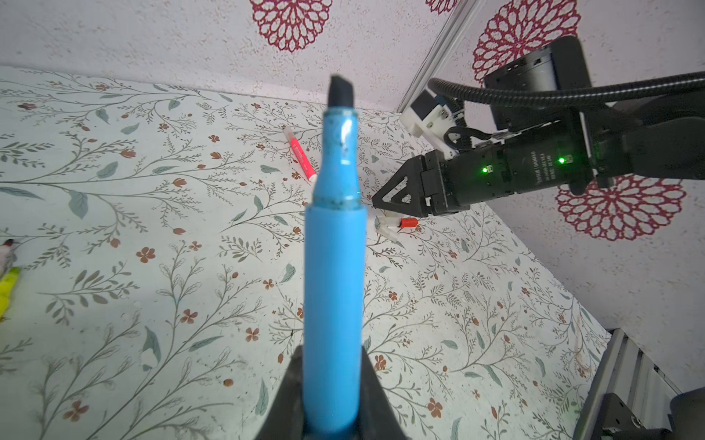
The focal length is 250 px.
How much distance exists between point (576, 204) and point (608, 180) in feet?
1.517

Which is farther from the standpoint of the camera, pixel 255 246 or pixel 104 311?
pixel 255 246

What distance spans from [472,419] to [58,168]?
54.4 cm

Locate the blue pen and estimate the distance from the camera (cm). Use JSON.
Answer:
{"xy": [332, 290], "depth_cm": 5.6}

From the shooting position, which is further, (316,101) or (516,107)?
(316,101)

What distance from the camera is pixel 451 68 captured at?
70.6cm

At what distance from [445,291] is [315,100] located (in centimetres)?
53.5

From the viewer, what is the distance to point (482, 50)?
635mm

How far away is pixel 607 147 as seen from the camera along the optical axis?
0.190 metres

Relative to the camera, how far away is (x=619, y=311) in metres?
0.511

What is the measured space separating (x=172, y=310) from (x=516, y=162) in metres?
0.359

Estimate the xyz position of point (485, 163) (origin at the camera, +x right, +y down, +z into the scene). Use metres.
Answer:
(0.161, -0.053, 0.259)

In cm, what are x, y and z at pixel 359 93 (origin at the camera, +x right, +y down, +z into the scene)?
(8.0, -33.9, 71.8)

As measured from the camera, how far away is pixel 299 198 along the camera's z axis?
39.3cm

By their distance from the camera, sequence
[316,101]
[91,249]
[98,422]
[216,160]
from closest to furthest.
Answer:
[98,422], [91,249], [216,160], [316,101]

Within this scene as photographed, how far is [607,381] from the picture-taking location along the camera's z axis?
0.402 metres

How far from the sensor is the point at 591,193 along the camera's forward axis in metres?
0.516

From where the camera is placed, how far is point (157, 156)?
33.9cm
